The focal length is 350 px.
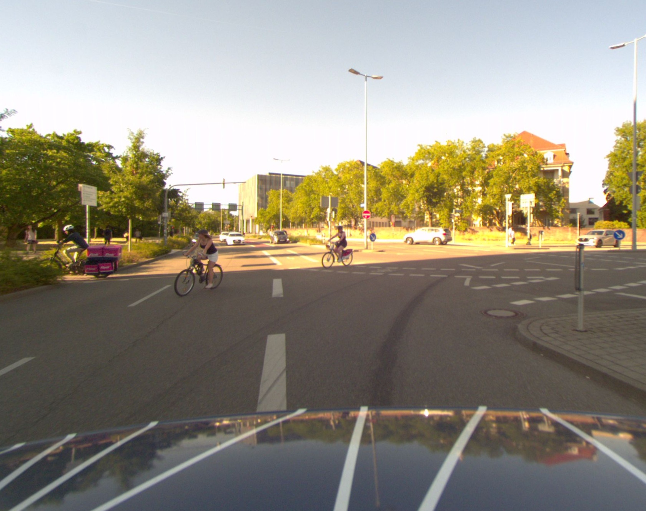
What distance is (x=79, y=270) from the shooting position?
1298 centimetres

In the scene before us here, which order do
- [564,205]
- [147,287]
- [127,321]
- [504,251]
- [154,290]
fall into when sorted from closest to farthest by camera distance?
[127,321] → [154,290] → [147,287] → [504,251] → [564,205]

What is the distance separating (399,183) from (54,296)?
66909 mm

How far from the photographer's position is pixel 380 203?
72863 mm

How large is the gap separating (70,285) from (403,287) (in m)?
10.6

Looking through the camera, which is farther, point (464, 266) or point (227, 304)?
point (464, 266)

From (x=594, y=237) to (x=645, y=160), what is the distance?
4440cm

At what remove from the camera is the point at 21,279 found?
1021 centimetres

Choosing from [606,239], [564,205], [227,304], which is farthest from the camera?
[564,205]

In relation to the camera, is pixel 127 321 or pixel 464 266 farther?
pixel 464 266

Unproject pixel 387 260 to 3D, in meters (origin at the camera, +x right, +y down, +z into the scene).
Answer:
(3.32, 0.25, 17.02)

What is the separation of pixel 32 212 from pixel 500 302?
27.1 m

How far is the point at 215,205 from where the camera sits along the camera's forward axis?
7589cm

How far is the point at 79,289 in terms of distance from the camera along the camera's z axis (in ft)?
38.2

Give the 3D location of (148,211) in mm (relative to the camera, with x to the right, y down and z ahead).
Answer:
(-8936, -2358, 19544)

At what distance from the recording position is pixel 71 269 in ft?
42.1

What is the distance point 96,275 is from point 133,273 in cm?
275

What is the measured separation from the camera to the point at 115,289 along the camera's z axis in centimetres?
1144

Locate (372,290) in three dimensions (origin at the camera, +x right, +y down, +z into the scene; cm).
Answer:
(139, 92, 922)

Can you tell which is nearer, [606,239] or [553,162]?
[606,239]

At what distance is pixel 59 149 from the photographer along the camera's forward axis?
2612 centimetres

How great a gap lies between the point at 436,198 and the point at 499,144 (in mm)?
25807

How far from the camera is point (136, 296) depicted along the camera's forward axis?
997 centimetres
